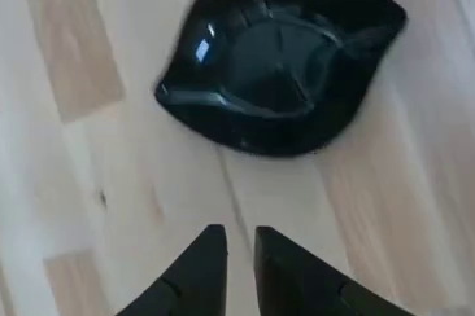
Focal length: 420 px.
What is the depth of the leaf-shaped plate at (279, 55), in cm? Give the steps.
Actual size ≈ 9.2 cm
Edge pixels: (188, 11), (362, 98)
Size in pixels = sqrt((362 - 188)^2 + (98 - 11)^2) = 195 px
Distance from the camera = focal length * actual size / size in pixels = 420 * 9.2 / 195 = 19.8 cm
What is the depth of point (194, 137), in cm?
23.5
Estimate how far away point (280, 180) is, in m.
0.217
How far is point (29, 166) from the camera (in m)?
0.281
